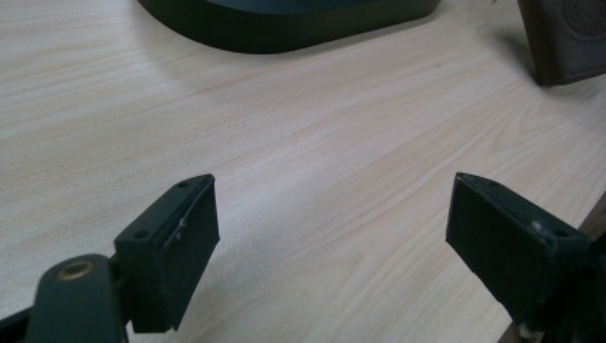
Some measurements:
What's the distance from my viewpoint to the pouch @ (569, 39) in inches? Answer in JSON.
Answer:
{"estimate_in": 10.1}
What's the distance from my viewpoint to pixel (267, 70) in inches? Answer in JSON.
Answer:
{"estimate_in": 7.7}
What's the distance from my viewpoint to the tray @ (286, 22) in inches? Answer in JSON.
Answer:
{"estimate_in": 7.3}
